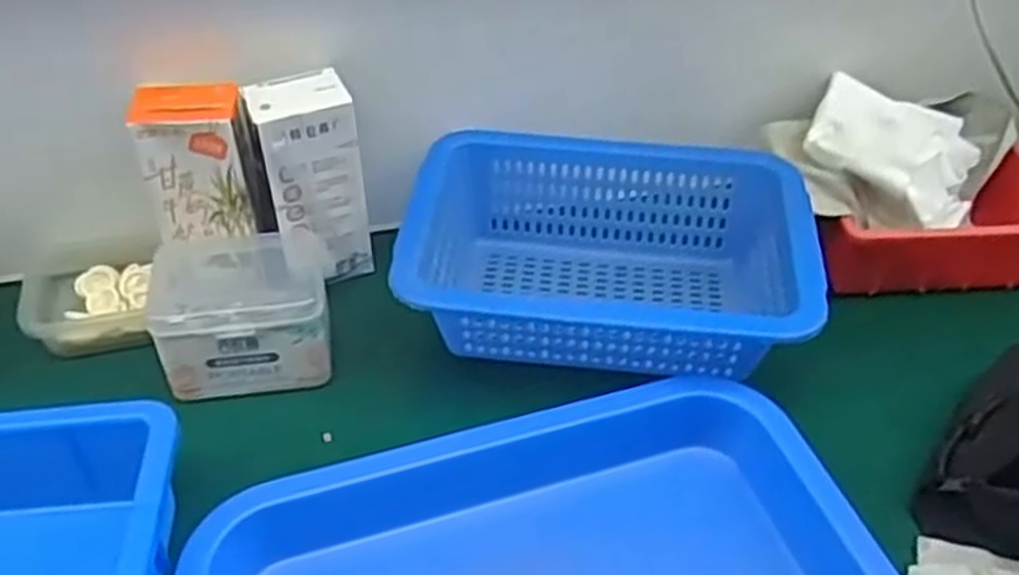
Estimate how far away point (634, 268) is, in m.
0.51
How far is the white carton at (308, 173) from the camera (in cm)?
54.7
